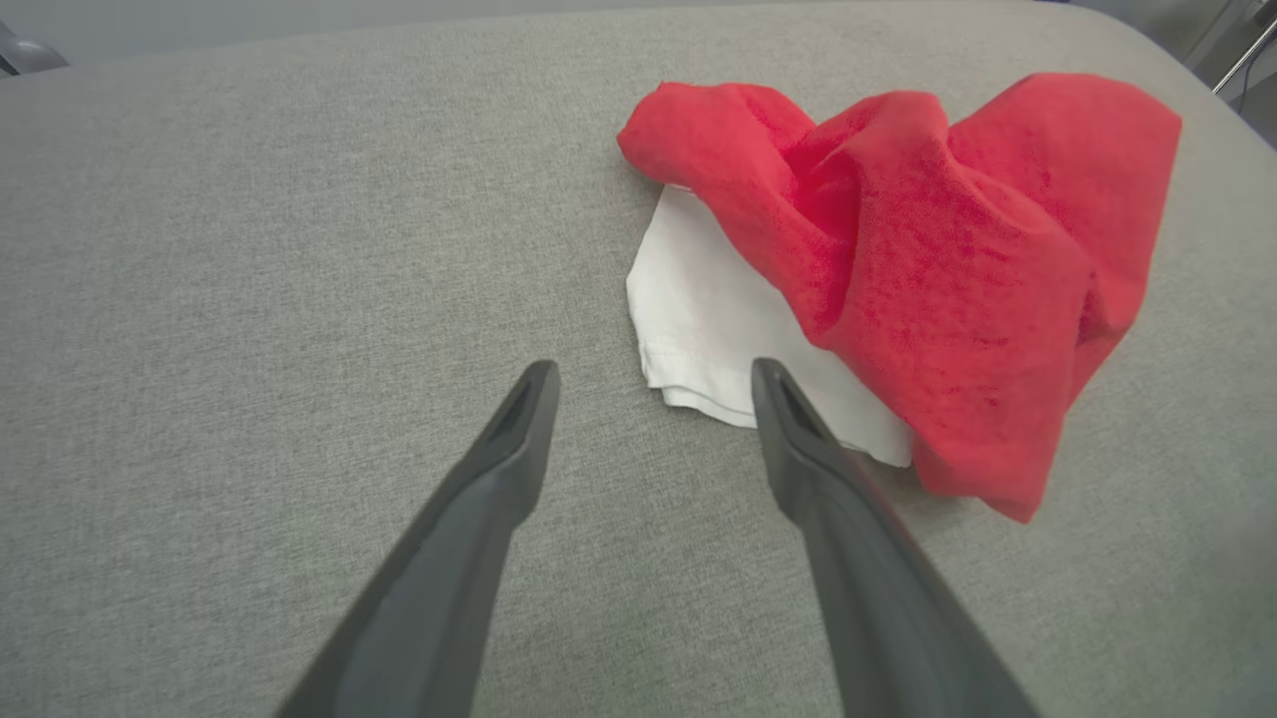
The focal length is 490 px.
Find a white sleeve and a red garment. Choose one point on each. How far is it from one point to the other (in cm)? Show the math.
White sleeve: at (699, 319), depth ≈ 20.7 cm
Red garment: at (928, 259), depth ≈ 13.4 cm
Difference across the image ≈ 5.6 cm
Depth difference = 20.7 − 13.4 = 7.3 cm
Straight-line distance = √(difference across the image² + depth difference²) = √(5.6² + 7.3²) = 9.2 cm
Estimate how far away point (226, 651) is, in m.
0.143
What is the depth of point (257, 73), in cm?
25.8
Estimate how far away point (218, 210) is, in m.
0.209
